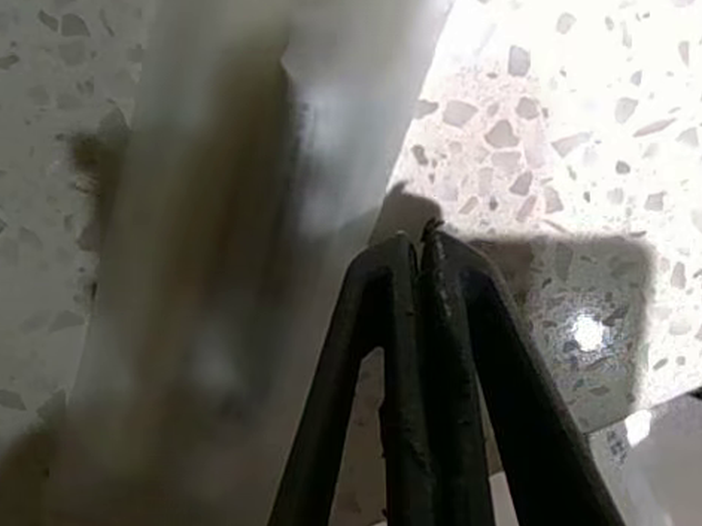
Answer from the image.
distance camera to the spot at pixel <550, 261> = 14.5 cm
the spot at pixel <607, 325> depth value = 15.0 cm
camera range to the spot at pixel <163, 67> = 12.9 cm
